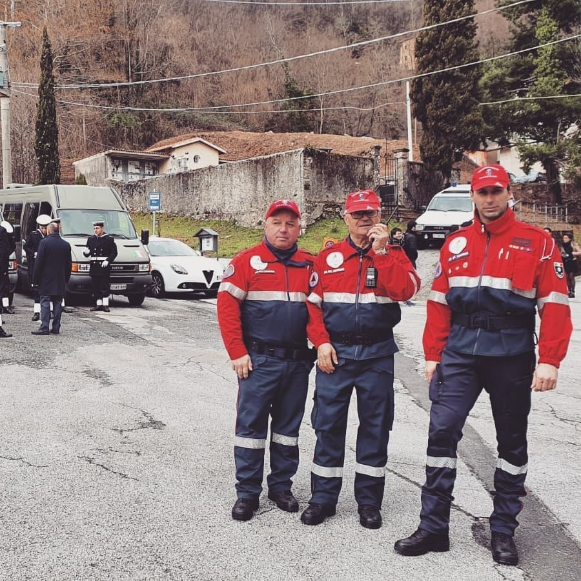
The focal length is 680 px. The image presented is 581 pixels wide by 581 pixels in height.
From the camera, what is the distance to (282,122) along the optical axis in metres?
65.0

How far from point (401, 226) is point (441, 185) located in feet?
18.2

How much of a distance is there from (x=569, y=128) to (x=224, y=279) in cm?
3403

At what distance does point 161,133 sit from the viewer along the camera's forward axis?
195ft

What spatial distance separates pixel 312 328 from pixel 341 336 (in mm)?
186

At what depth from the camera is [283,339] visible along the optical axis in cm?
402

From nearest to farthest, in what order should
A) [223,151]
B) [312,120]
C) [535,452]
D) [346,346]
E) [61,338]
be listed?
1. [346,346]
2. [535,452]
3. [61,338]
4. [223,151]
5. [312,120]

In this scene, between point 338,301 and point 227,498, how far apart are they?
1.43 meters

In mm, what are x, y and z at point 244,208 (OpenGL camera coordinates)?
(-2021, 3627, -30078)

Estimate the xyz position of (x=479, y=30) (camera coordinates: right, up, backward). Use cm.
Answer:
(1722, 2362, -6156)

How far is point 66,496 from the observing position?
416cm

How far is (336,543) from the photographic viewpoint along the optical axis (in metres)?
3.59

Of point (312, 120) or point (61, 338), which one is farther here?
point (312, 120)

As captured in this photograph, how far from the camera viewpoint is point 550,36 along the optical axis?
3228 centimetres

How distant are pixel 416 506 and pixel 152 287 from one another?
534 inches

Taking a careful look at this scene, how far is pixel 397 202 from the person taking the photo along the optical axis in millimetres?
28031

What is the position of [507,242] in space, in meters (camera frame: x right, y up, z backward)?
(1.12, 0.25, -3.50)

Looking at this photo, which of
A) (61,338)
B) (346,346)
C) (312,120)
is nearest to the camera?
(346,346)

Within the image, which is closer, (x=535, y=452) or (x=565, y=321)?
(x=565, y=321)

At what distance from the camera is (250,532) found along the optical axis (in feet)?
12.2

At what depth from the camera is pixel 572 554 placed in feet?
11.5

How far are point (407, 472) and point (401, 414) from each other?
66.0 inches

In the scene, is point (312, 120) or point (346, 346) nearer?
point (346, 346)
